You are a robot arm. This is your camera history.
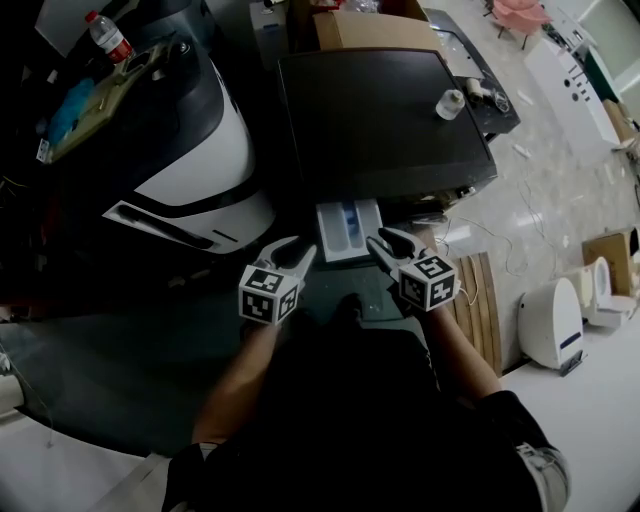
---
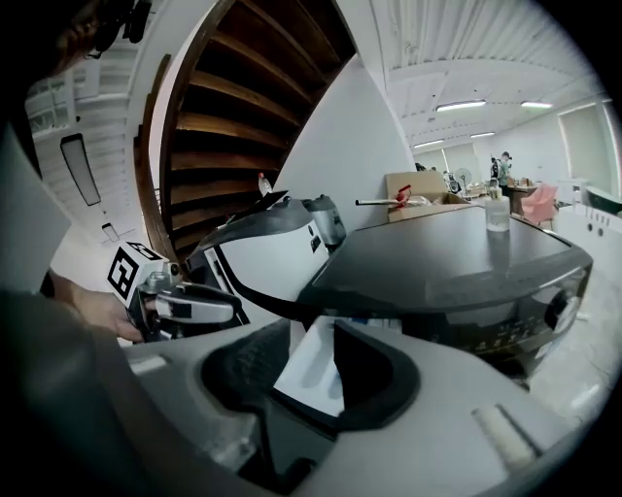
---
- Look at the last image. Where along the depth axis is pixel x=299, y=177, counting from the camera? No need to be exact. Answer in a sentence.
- I'd say 163 cm.
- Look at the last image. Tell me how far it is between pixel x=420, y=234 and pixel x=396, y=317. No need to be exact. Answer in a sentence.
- It comes to 33 cm.
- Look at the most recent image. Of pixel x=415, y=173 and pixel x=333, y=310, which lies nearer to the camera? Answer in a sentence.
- I'd say pixel x=333, y=310.
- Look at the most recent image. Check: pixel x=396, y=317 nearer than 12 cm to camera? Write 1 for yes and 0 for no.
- 0
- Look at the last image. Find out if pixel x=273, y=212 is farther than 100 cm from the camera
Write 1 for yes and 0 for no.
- 0
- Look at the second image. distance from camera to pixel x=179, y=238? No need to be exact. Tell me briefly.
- Maybe 119 cm.
